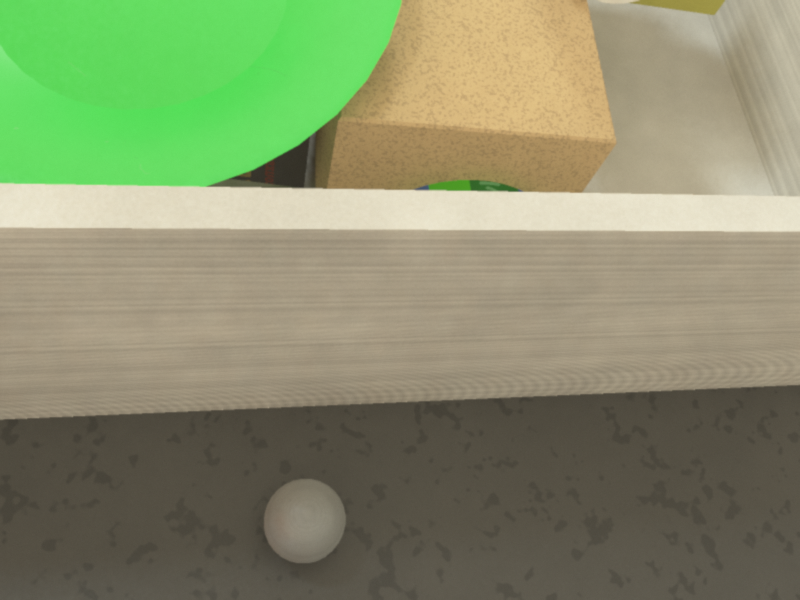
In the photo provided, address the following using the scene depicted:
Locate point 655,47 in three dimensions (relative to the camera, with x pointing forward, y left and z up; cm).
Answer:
(36.8, -12.6, 12.5)

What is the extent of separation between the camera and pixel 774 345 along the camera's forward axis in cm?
25.2

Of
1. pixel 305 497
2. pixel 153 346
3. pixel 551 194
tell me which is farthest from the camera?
pixel 305 497

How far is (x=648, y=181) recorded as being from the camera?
0.33 m

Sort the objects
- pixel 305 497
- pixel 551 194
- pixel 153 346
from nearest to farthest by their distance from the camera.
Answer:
pixel 551 194 → pixel 153 346 → pixel 305 497

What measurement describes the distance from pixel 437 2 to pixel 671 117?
164 millimetres

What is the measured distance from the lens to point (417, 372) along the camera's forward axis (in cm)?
24.0

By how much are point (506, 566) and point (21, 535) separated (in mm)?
153

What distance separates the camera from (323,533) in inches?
8.71

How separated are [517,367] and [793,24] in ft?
0.69

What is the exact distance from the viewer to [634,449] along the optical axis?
276 mm

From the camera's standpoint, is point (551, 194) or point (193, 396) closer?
point (551, 194)

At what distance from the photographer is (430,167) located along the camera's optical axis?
22.9 centimetres

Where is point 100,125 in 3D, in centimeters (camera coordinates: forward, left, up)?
(20.1, 8.1, 4.7)

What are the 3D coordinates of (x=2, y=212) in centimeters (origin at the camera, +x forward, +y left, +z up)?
(14.2, 7.6, 1.7)

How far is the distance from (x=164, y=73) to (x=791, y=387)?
0.855ft

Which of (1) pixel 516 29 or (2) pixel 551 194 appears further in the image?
(1) pixel 516 29

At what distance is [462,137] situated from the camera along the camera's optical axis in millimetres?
217

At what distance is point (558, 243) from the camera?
17.0 cm

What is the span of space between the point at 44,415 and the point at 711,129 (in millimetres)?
307

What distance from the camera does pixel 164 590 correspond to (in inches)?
8.96

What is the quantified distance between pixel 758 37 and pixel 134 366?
1.024 ft
